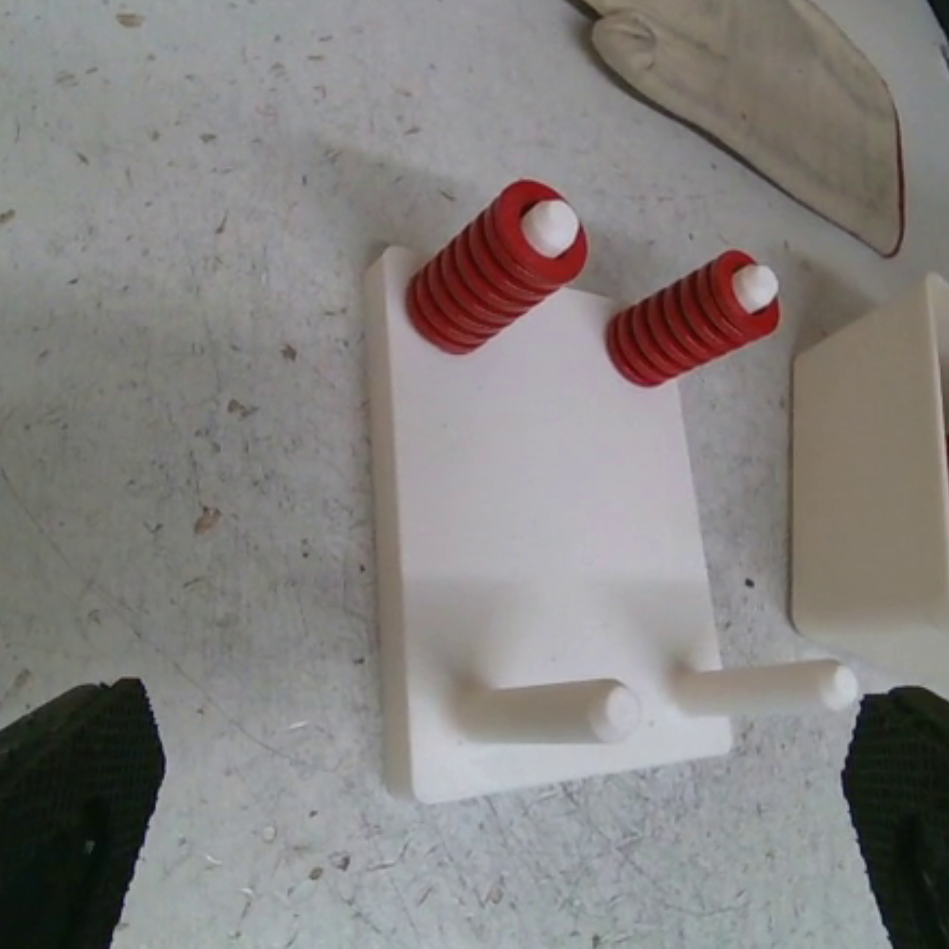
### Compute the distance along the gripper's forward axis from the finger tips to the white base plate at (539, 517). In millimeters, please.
151 millimeters

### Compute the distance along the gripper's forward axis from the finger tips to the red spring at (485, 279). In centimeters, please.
15.1 centimeters

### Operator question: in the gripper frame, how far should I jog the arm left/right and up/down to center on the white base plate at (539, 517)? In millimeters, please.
right by 8 millimeters; down by 61 millimeters

